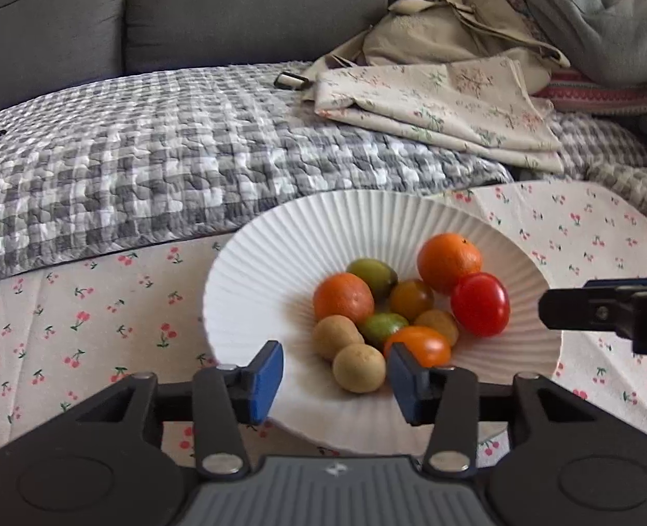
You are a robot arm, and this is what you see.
Can you tell how far pixel (368, 411) is from the camera?
A) 6.8 inches
B) 4.7 inches
Answer: A
Can you tell how far pixel (421, 132) is from the camera?
A) 7.6 inches
B) 14.9 inches
C) 10.6 inches
D) 21.0 inches
Answer: B
Can you tell how far pixel (509, 164) is from the camera?
A) 15.5 inches
B) 30.5 inches
Answer: A
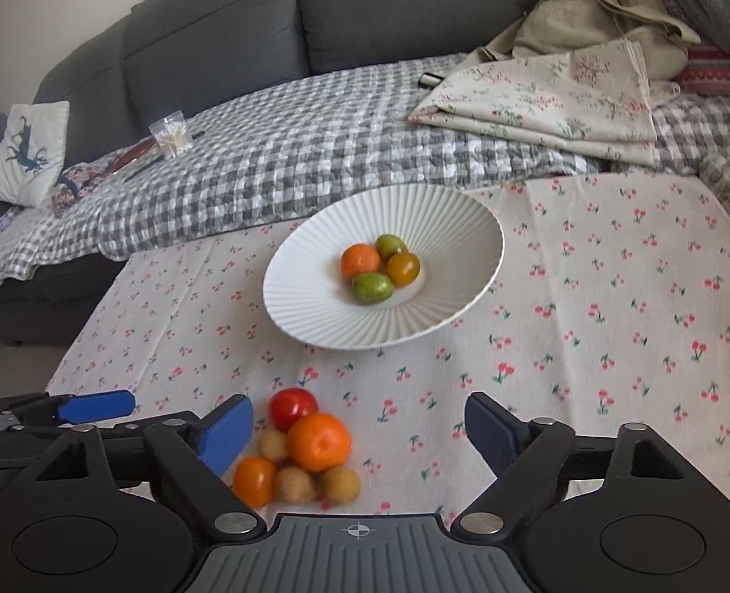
Can you tell how far pixel (271, 178) is from the camera?
A) 14.7 inches
B) 10.5 inches
C) 29.1 inches
D) 20.7 inches
Answer: D
Can you tell how far pixel (451, 40) is from the camera?
A) 47.4 inches
B) 125.7 inches
C) 77.2 inches
D) 29.1 inches
Answer: D
Can you tell how far pixel (542, 295) is from the camera?
A) 12.8 inches
B) 4.6 inches
C) 7.6 inches
D) 2.7 inches
Answer: A
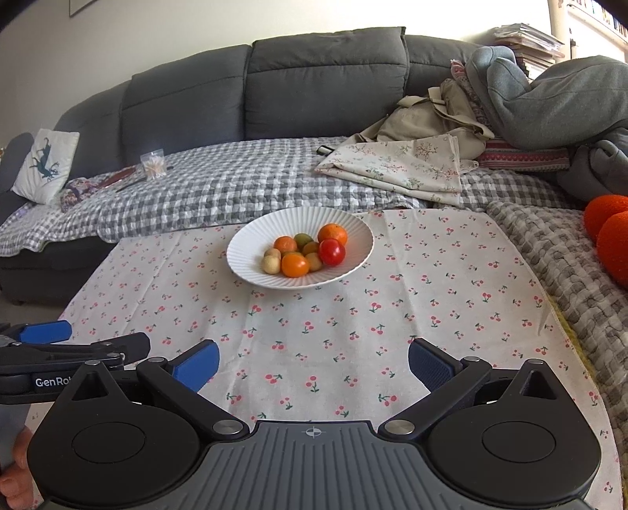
Can you tell how far pixel (311, 250) is from the camera?
A) 16.9 inches
B) 24.4 inches
Answer: A
Can you tell how far pixel (120, 167) is from the camera?
A) 188.7 inches
B) 40.6 inches
C) 87.5 inches
D) 18.8 inches
Answer: B
Can you tell how far pixel (476, 365) is from the camera?
A) 0.3 inches
B) 0.7 inches
C) 3.2 inches
D) 1.5 inches
Answer: C
